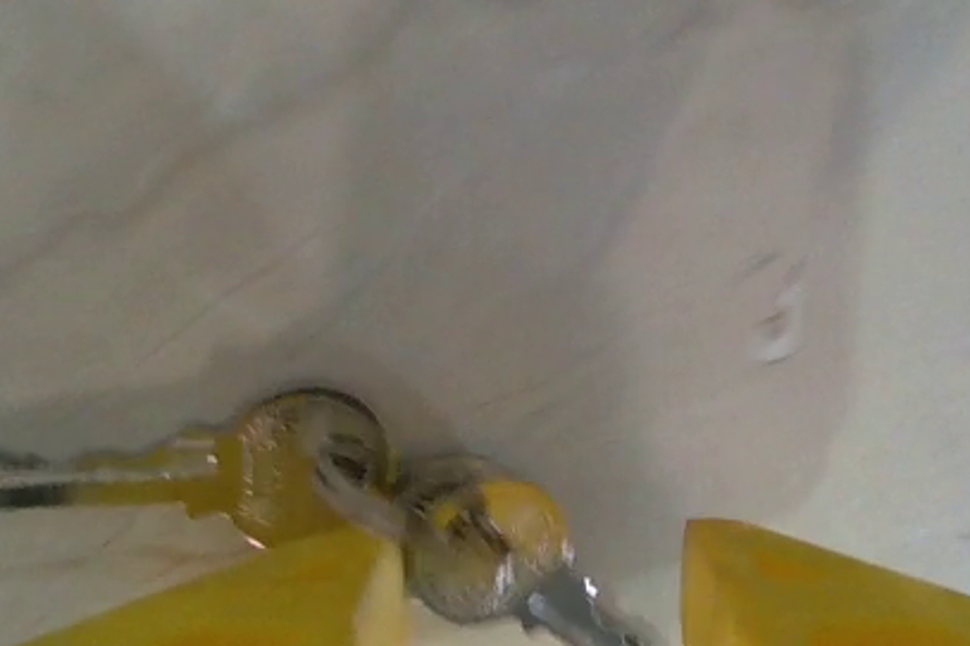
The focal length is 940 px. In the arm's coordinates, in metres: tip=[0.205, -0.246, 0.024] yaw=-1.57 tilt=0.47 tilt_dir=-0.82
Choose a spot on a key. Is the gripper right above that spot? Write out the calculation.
Key: at (477, 537)
Spot straight below the gripper: (542, 571)
Offset right in the picture ≈ -0.007 m
Offset up in the picture ≈ 0.006 m
Picture right, in the arm's axes = (cos(yaw), sin(yaw)) = (cos(-1.57), sin(-1.57)) = (0.001, -1.000)
Picture up, in the arm's axes = (-sin(yaw), cos(yaw)) = (1.000, 0.001)
Move = offset right × picture right + offset up × picture up = -0.007 × (0.001, -1.000) + 0.006 × (1.000, 0.001) = (0.006, 0.007) m
Target = tip + move = (0.205, -0.246) + (0.006, 0.007) = (0.211, -0.239) m
Length of the move = √(0.006² + 0.007²) = 0.009 m
Lined up (within 0.02 m)? 0.009 < 0.02, so yes
